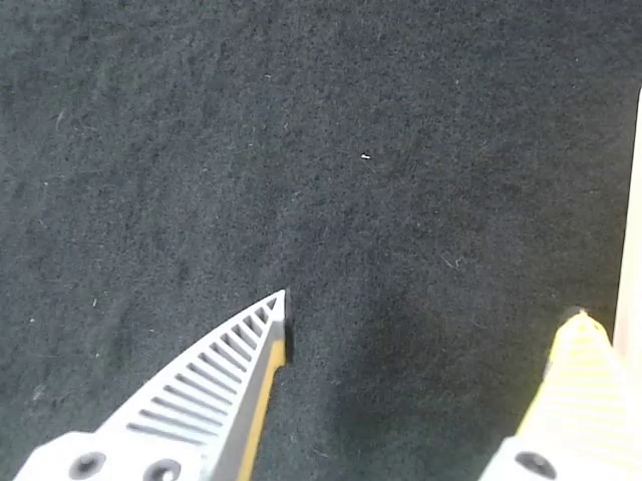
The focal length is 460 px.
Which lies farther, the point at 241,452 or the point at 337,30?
the point at 337,30

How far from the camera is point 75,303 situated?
0.541 ft

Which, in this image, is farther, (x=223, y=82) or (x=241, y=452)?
(x=223, y=82)

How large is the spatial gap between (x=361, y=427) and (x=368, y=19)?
15.2 cm

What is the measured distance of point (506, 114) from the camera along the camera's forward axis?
165 millimetres

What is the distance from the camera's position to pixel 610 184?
153 mm

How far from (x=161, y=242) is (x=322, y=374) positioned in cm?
7.5

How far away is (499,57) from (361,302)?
4.15 inches

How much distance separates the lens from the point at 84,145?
0.182 m

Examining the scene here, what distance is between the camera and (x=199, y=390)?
0.321 ft

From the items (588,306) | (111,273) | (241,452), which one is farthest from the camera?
(111,273)

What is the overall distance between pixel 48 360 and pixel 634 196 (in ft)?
0.676

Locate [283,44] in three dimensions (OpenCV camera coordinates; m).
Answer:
(-0.011, -0.077, 0.185)

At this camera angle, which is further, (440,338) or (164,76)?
(164,76)

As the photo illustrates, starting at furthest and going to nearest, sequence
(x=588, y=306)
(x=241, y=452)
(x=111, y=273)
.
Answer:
(x=111, y=273) > (x=588, y=306) > (x=241, y=452)

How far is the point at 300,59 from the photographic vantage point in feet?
0.596

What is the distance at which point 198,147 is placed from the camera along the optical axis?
6.93 inches

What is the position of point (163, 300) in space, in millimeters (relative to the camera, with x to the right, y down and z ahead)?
(-52, 23, 161)

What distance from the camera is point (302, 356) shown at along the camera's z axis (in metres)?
0.150

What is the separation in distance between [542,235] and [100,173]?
0.531ft

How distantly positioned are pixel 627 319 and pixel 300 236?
10.4 centimetres

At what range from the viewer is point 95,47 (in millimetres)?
196

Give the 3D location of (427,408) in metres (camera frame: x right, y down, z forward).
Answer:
(0.036, 0.053, 0.141)
